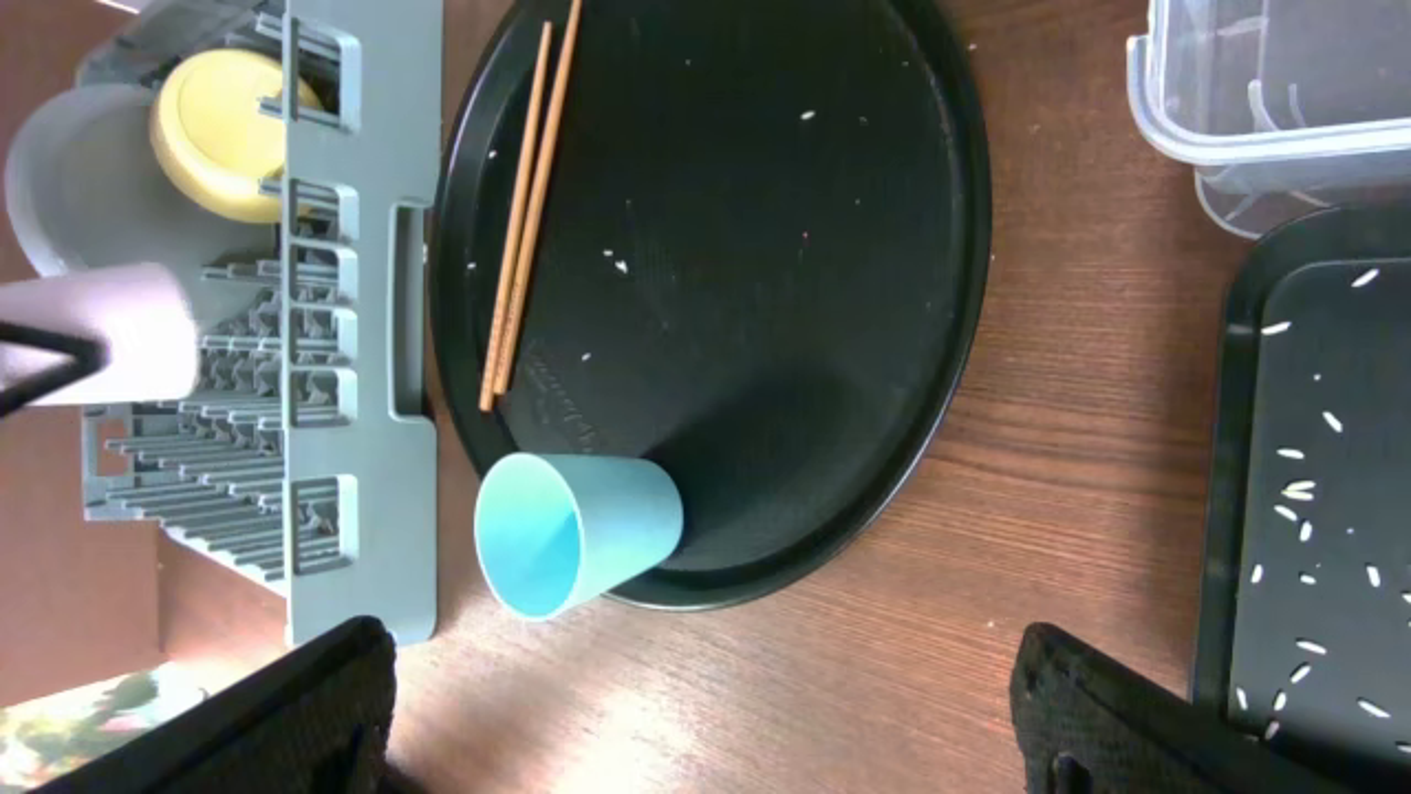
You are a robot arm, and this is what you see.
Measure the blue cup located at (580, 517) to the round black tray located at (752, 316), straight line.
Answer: 12.6 centimeters.
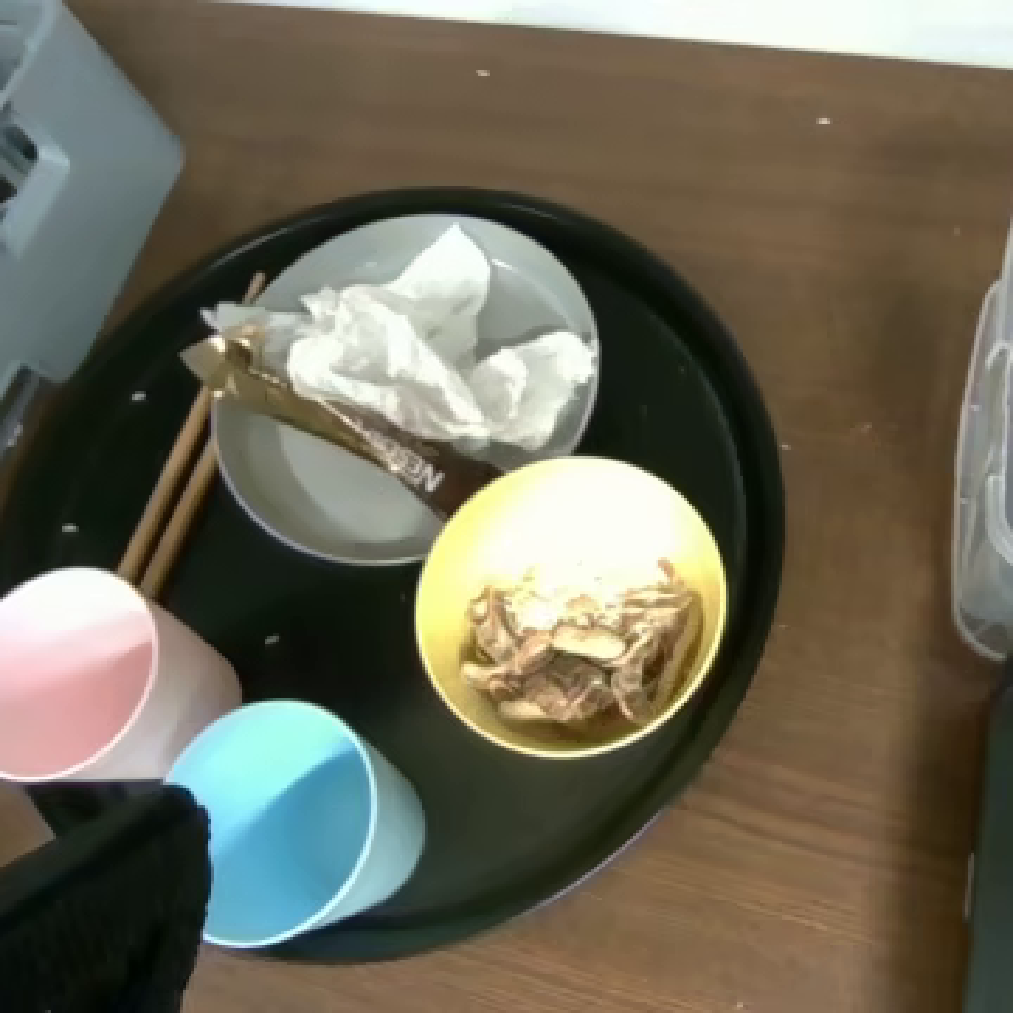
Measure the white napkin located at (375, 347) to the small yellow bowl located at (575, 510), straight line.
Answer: 11.1 centimeters.
